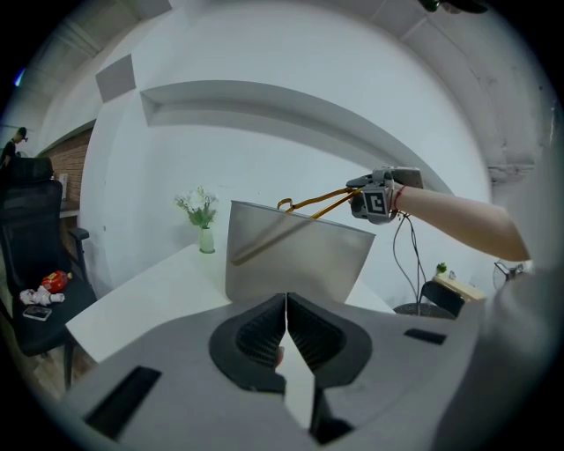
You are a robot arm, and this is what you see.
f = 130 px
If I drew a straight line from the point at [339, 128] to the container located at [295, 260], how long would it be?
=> It comes to 70.6 centimetres.
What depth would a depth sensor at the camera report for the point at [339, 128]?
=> The point at [339, 128] sits about 57.0 centimetres away.
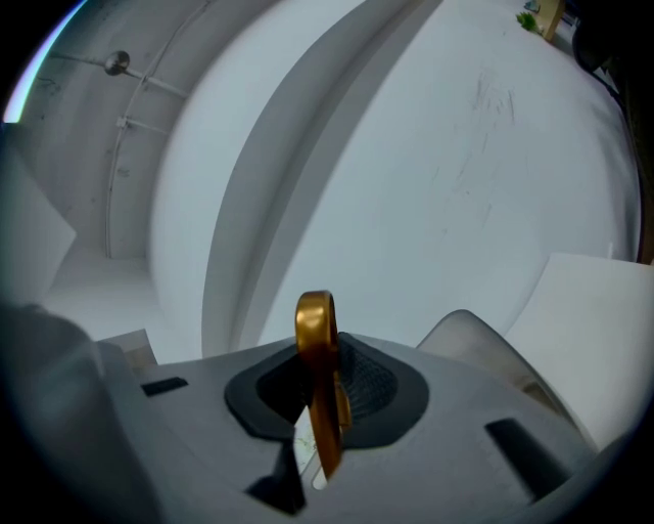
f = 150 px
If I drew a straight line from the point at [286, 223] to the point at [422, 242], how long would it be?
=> It comes to 35.1 centimetres.
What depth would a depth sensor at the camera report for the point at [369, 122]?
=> The point at [369, 122] sits about 30.8 centimetres away.
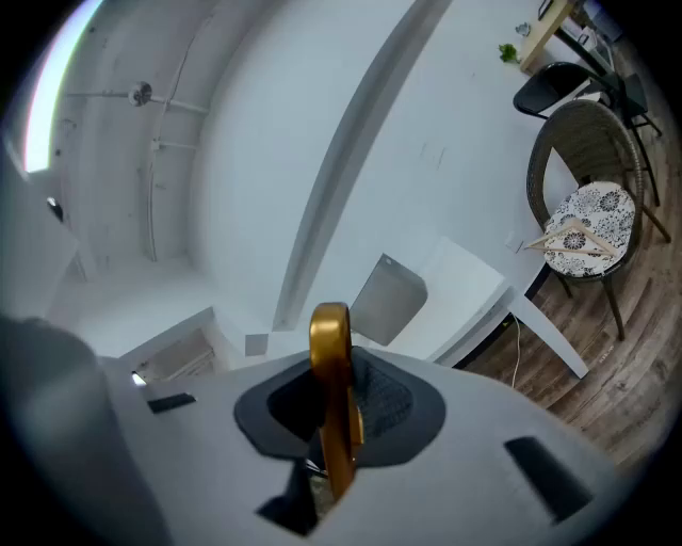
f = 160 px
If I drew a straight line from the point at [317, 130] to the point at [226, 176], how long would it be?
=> It comes to 68.9 centimetres.
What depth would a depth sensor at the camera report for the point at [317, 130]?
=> The point at [317, 130] sits about 65.1 centimetres away.
